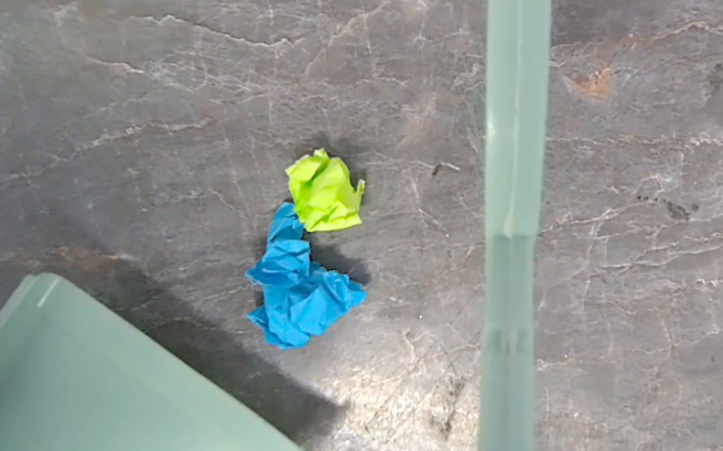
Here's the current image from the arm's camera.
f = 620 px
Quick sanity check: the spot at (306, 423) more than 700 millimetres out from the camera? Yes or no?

No.

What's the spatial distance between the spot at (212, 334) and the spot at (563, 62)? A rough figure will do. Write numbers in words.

One hundred ninety-eight millimetres.

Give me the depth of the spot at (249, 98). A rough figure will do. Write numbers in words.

Two hundred eighty-three millimetres.

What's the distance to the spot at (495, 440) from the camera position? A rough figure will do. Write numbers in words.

Eighty-eight millimetres.

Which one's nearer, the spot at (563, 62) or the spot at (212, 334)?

The spot at (563, 62).

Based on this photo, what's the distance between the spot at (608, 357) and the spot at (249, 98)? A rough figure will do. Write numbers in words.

One hundred ninety-six millimetres.

